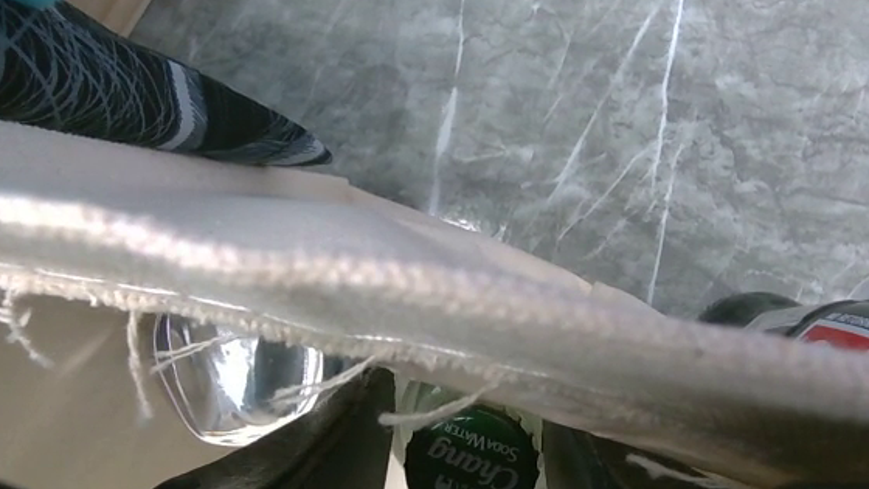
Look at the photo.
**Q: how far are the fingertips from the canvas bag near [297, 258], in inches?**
Around 3.2 inches.

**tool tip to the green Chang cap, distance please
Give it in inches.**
Around 1.2 inches.

